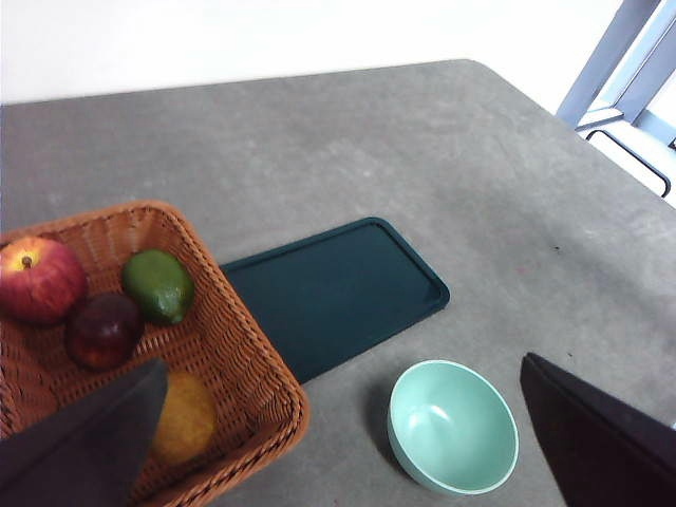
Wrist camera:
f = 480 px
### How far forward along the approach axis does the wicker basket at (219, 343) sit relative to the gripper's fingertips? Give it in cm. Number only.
28.5

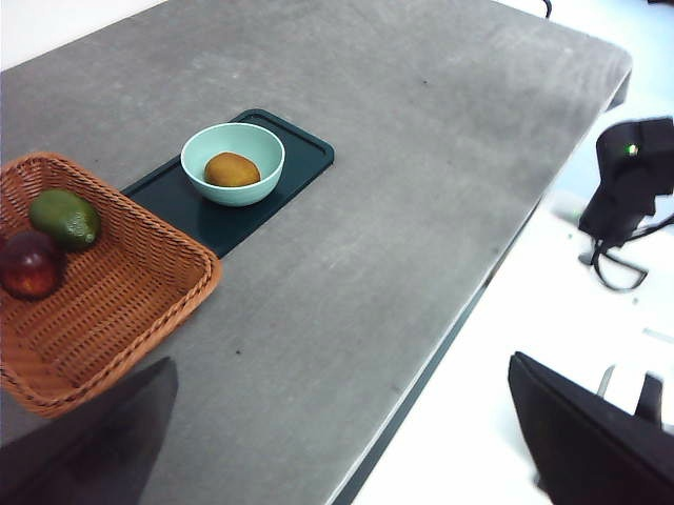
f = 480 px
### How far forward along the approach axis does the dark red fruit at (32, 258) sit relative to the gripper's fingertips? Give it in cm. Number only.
31.7

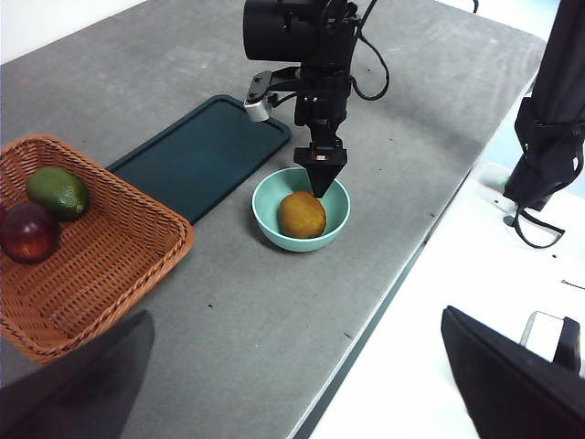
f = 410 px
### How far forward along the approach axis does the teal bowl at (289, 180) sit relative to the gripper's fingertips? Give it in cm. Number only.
42.4

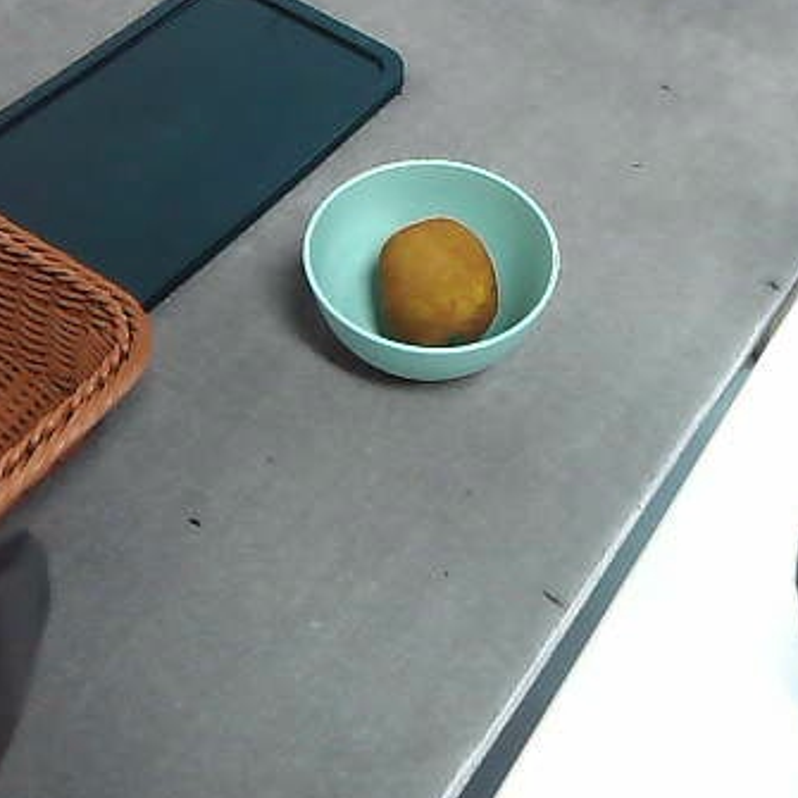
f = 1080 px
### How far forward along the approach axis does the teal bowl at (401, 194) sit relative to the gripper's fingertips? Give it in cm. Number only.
42.7

